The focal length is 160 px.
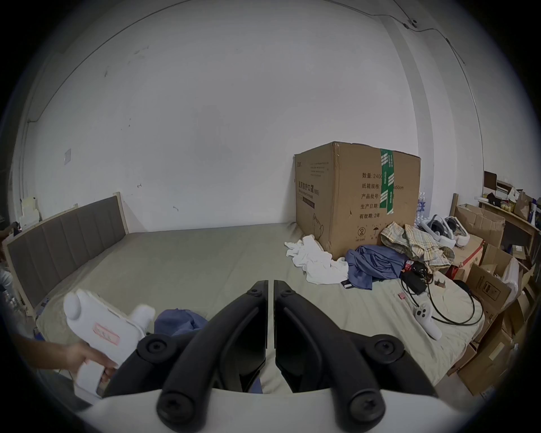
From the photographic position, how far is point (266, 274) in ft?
1.940

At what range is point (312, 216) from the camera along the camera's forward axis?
0.815m

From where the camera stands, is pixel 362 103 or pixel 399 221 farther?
pixel 362 103

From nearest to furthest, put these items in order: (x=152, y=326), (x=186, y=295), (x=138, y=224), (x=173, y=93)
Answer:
(x=152, y=326)
(x=186, y=295)
(x=173, y=93)
(x=138, y=224)

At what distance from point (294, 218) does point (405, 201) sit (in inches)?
31.02

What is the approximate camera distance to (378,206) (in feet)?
1.892

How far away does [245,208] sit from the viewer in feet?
3.811

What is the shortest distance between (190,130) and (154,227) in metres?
0.835

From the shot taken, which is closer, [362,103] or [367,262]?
[367,262]

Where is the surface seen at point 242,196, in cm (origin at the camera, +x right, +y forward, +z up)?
(-19.8, 113.4, 15.1)

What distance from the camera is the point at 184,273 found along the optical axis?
0.588 m

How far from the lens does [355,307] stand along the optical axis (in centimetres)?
39.2

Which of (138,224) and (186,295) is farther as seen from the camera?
(138,224)

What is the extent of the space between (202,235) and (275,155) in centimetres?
74.4

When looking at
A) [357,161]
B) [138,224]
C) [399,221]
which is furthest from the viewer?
[138,224]

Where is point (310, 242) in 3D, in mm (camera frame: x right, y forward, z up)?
(184, 719, -115)

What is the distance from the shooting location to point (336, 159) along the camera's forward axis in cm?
51.6

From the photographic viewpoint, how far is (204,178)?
3.513 ft

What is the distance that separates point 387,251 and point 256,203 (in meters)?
0.886

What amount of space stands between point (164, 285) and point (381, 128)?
5.962ft

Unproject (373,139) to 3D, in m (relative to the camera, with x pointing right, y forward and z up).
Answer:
(0.874, 1.071, 0.660)

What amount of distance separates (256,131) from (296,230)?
2.393ft

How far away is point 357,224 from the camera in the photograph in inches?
23.25
